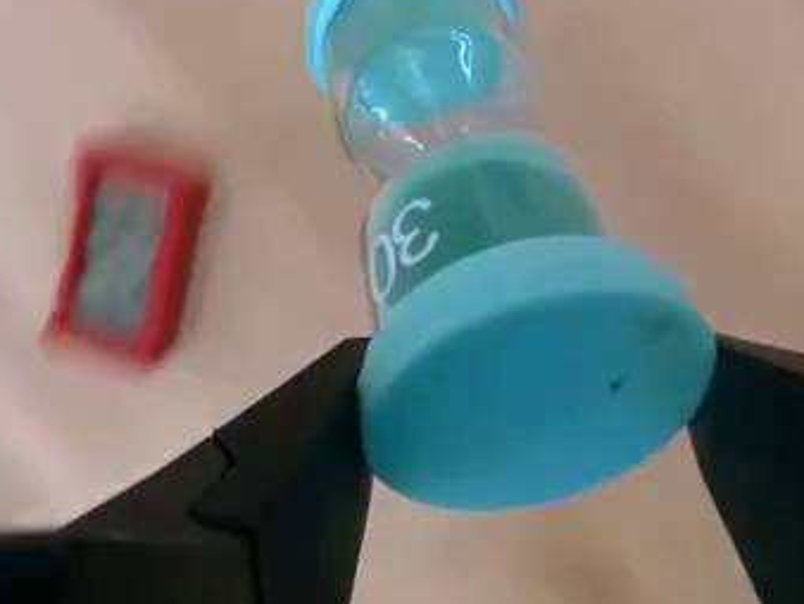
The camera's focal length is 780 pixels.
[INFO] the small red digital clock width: 3 centimeters
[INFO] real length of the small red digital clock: 6 centimeters
